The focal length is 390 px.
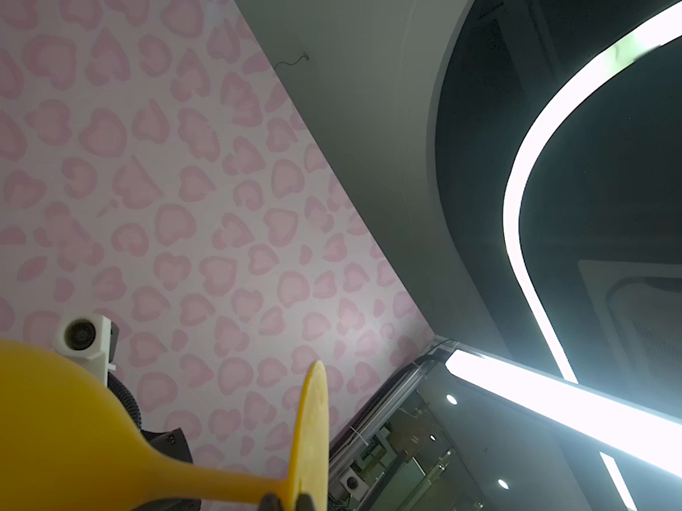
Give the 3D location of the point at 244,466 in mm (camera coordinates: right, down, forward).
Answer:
(-196, 398, 742)

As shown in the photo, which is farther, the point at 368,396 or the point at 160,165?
the point at 368,396

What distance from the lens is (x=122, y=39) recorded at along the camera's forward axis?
0.613 meters

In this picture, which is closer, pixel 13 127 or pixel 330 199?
pixel 13 127

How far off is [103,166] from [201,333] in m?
0.314

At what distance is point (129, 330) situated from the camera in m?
0.635

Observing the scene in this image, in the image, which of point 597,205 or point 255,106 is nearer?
point 255,106

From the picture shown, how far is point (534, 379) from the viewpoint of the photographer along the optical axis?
716mm

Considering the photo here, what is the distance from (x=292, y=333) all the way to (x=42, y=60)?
1.954 ft

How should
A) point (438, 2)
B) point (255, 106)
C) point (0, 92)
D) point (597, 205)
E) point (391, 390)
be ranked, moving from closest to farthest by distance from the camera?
point (0, 92) → point (255, 106) → point (391, 390) → point (438, 2) → point (597, 205)

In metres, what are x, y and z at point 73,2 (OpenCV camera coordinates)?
(-0.406, -0.358, 0.576)

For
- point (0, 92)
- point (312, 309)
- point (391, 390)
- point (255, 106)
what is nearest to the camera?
point (0, 92)

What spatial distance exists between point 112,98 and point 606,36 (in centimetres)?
203.6

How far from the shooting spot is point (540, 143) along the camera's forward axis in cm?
180.8

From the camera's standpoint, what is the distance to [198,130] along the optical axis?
68.2 cm

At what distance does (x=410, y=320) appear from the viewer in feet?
3.051

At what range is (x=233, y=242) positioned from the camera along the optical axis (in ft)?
2.372

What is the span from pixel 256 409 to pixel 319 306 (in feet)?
0.764

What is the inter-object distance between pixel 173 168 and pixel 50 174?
0.188 m

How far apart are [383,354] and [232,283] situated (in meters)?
0.379

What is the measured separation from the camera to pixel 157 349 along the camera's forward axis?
0.658m

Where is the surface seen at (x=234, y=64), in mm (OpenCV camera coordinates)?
(-193, -314, 708)

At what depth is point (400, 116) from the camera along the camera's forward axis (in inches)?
90.79
